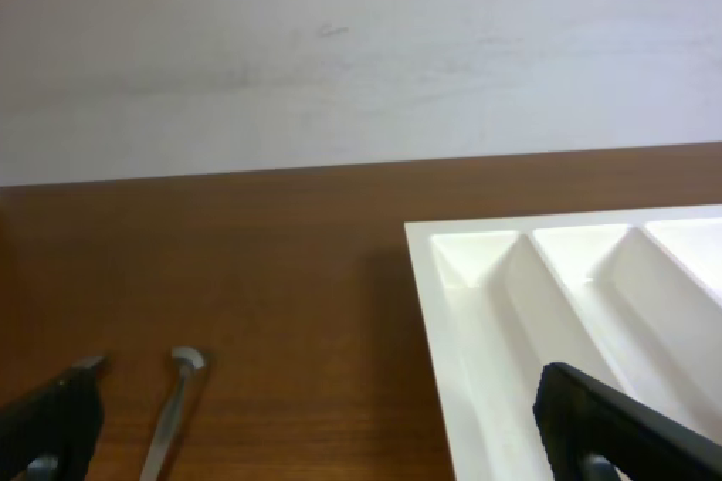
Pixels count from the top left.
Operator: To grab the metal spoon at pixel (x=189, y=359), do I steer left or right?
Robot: My answer: left.
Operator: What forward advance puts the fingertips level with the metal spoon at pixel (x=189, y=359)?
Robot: Around 18.7 cm forward.
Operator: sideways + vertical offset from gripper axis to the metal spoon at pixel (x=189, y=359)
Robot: Go 9.7 cm left and 16.2 cm down.
